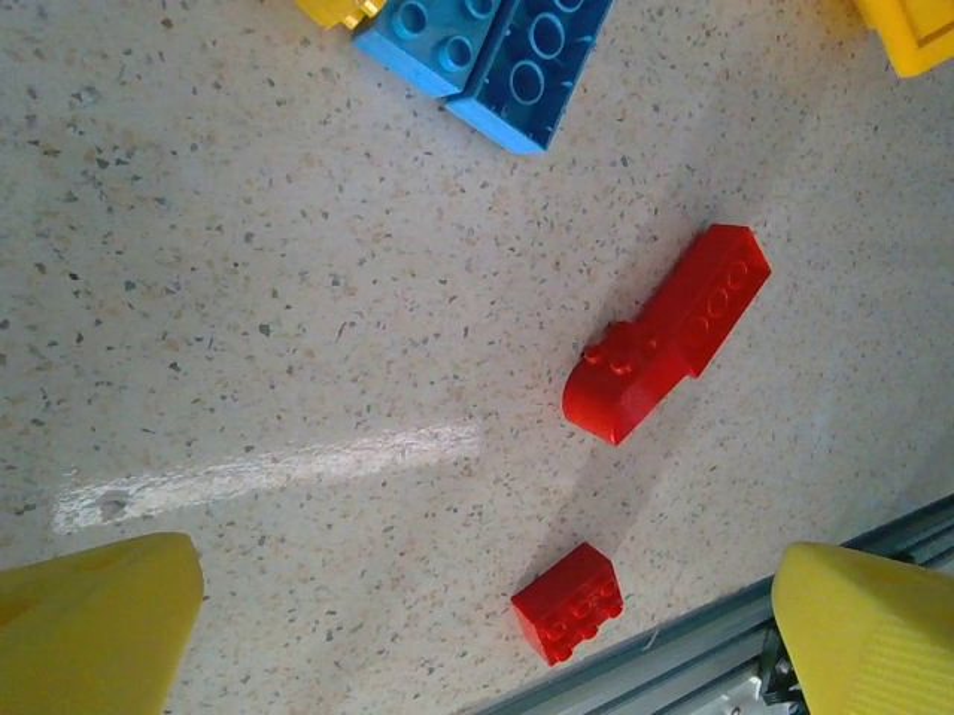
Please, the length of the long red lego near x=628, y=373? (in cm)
11.5
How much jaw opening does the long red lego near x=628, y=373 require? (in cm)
3.7
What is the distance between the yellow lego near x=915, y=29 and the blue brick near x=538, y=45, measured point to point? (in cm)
19.8
